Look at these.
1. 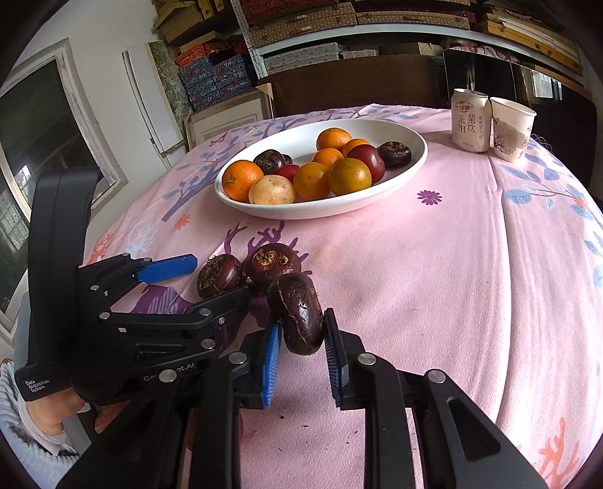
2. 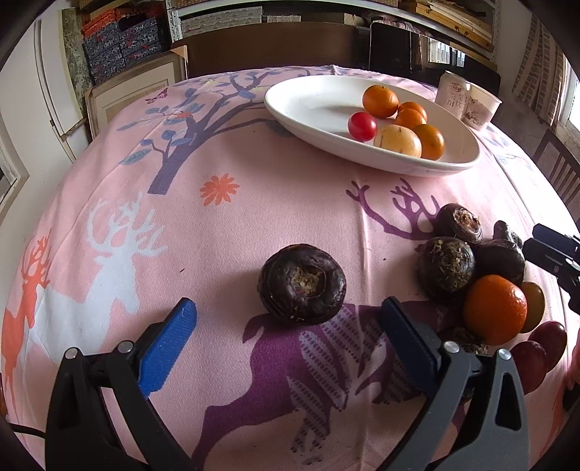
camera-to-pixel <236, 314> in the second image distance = 110 millimeters
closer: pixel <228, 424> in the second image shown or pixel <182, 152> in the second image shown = pixel <228, 424> in the second image shown
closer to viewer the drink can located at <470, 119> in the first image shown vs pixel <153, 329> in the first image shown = pixel <153, 329> in the first image shown
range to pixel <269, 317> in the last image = 110 millimeters
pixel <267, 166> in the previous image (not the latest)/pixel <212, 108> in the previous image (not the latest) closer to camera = pixel <267, 166> in the previous image (not the latest)
